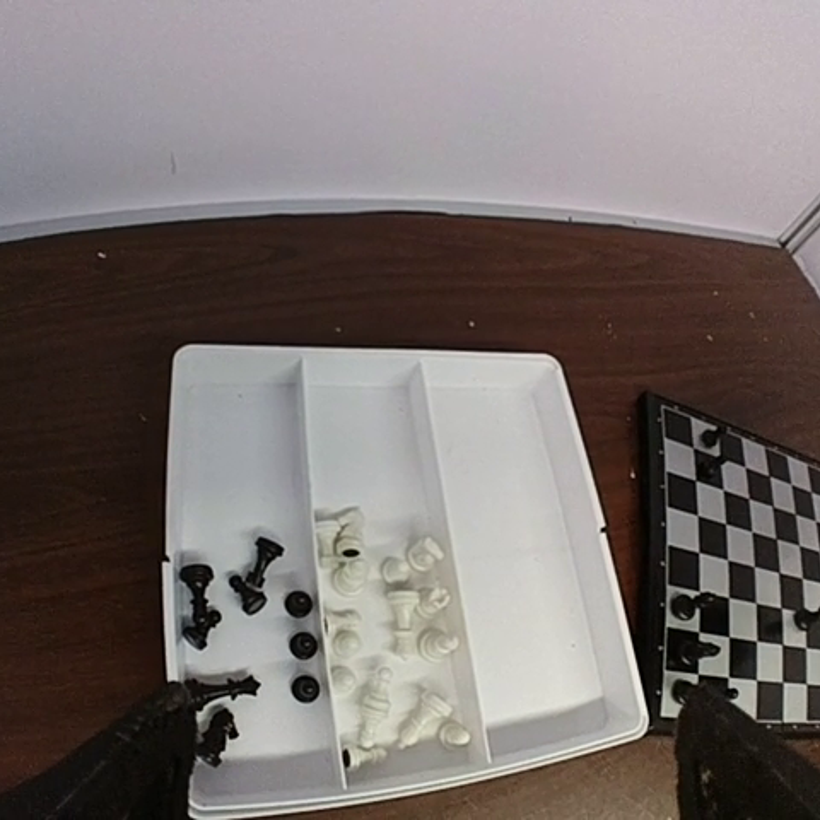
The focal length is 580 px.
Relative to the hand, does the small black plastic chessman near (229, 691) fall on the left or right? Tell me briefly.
Confirmed: left.
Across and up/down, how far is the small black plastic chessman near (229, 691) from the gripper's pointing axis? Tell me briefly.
Move 11.2 cm to the left and 15.7 cm down.
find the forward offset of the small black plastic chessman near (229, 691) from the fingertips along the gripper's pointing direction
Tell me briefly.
Estimated 12.8 cm.
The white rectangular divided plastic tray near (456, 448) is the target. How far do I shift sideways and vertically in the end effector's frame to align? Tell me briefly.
You'd move 1.3 cm to the right and 9.3 cm down.
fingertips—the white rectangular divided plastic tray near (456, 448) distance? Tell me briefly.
roughly 31.1 cm
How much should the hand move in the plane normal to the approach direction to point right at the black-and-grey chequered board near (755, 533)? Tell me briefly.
You'd move 27.1 cm to the right and 17.4 cm down.
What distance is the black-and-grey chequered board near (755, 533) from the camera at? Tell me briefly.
Somewhere near 43.1 cm.
